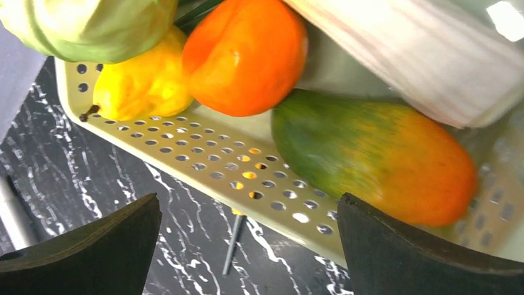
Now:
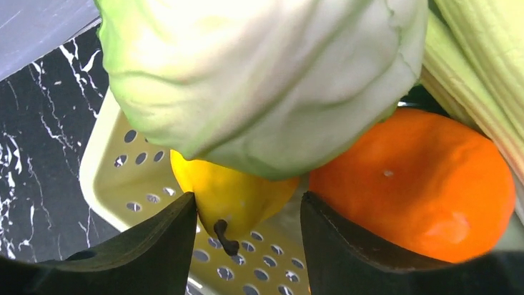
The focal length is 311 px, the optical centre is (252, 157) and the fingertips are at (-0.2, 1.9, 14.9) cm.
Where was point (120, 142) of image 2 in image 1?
[75, 74]
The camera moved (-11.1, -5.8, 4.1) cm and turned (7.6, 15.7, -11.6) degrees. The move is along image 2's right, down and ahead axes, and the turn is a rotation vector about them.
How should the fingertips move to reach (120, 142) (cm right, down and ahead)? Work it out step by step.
Same point in image 1: (75, 74)
Lens distortion: small
Corrected for the turn = (75, 74) rotated by (-7.6, -15.7, 11.6) degrees = (-29, 55)
Disparity in x = -29 - 120 = -149 px
Pixels from centre = -29 - 252 = -281 px
Depth = (focal length · move right - pixels from centre · move ahead) / disparity = (311 · (-11.1) - (-281) · 4.1) / (-149) = (-3452.1 - (-1152.1)) / (-149) = -2300 / (-149) = 15.4 cm
Right of the camera = (x - centre x) · depth / focal length = (120 - 252) · 15.4 / 311 = -6.5 cm
Down from the camera = (y - centre y) · depth / focal length = (142 - 157) · 15.4 / 311 = -0.7 cm
Offset = (right, down, depth) - fingertips = (-6.5, -0.7, 15.4) - (-0.2, 1.9, 14.9) = (-6.3, -2.6, 0.5) cm
Would the fingertips close on that exact spot? no
